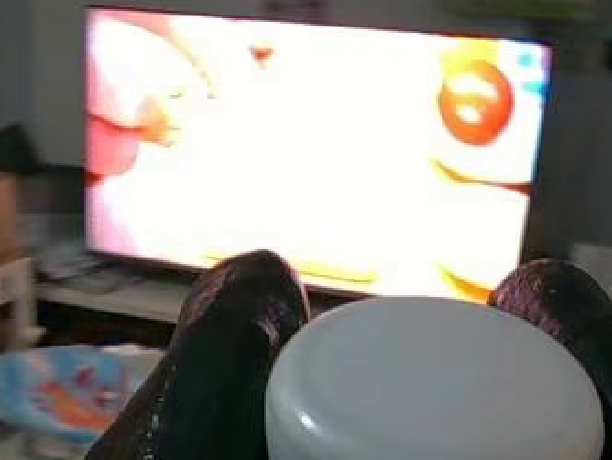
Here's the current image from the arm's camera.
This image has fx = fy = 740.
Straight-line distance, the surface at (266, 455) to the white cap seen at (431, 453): 0.6 inches.
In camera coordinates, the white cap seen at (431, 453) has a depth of 2.3 inches.
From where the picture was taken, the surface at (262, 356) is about 2.9 inches away.
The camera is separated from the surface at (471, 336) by 2.8 inches.
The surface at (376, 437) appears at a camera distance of 2.3 inches.
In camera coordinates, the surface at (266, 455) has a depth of 2.6 inches.
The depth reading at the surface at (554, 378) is 2.6 inches.
